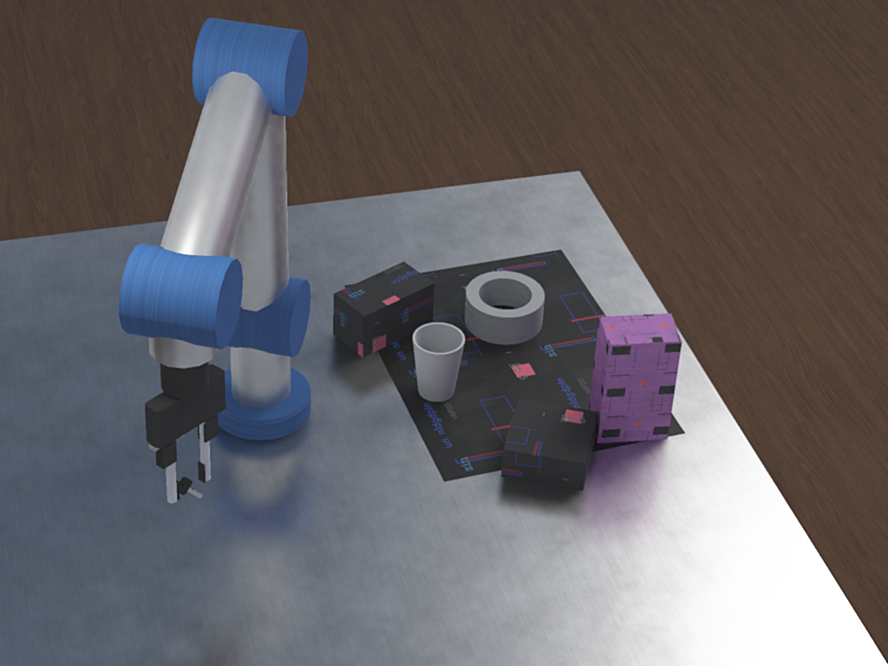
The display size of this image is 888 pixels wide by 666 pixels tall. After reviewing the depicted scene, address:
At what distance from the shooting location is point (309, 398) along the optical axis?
2523 millimetres

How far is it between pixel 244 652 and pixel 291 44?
0.703 m

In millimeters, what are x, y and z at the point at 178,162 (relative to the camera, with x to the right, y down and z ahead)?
(-607, -389, 4340)

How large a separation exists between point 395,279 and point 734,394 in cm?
126.9

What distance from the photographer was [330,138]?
175.25 inches

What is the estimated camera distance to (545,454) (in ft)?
7.964

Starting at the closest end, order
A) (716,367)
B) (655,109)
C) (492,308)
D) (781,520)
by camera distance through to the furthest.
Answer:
1. (781,520)
2. (492,308)
3. (716,367)
4. (655,109)

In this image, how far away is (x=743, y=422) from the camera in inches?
144.97

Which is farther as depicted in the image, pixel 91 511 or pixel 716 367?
pixel 716 367

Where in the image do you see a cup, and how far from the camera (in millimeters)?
(437, 359), 2522 millimeters

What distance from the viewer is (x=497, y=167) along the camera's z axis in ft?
14.367

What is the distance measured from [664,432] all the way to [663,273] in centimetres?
157.6

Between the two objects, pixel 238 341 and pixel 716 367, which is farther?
pixel 716 367

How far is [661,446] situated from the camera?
8.282ft

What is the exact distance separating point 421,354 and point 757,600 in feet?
1.819

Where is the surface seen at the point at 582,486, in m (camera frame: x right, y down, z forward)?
(0.178, 0.198, 2.442)

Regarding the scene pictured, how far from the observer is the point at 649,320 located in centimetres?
246.7

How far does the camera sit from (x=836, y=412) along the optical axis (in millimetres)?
3719
